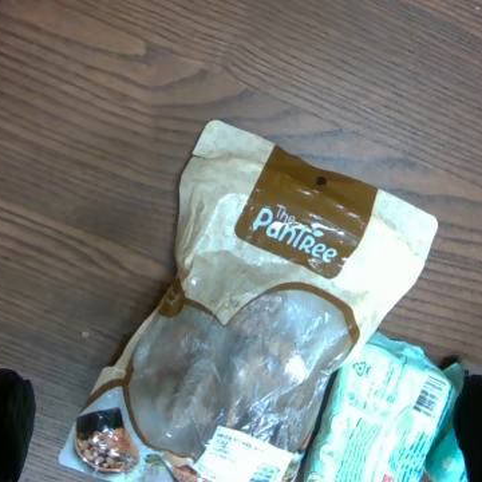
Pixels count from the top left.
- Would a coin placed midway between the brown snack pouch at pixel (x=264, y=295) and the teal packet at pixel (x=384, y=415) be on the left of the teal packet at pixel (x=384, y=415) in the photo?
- Yes.
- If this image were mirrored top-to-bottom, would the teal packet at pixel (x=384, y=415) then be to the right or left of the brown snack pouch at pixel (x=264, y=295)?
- Right.
